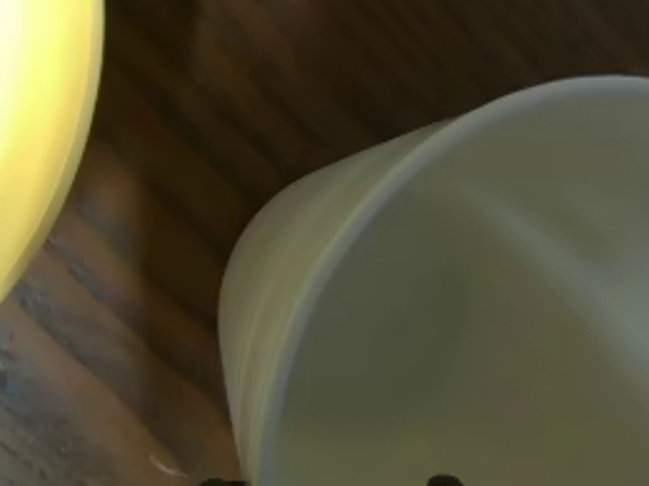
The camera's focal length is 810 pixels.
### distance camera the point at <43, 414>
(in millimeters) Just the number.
151

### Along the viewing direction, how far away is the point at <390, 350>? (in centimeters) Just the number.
16.3

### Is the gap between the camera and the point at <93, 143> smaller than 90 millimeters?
No

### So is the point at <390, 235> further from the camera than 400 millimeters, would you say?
No

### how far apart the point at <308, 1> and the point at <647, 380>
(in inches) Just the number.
3.6

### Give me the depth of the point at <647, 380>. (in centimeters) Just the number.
13.9

